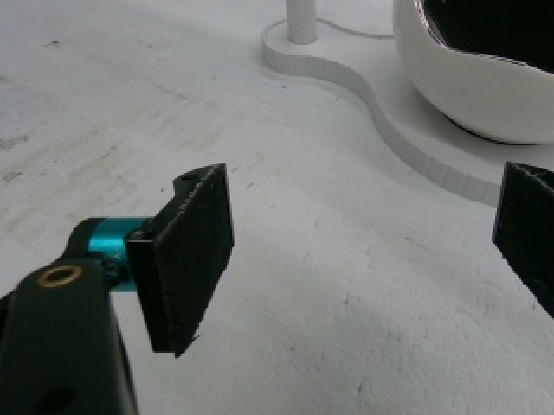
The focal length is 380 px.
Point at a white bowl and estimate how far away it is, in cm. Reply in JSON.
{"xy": [521, 104], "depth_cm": 14.9}
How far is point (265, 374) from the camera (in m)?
0.138
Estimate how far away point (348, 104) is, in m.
0.238
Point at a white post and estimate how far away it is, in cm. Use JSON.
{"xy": [300, 30], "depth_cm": 25.3}
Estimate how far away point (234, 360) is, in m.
0.140
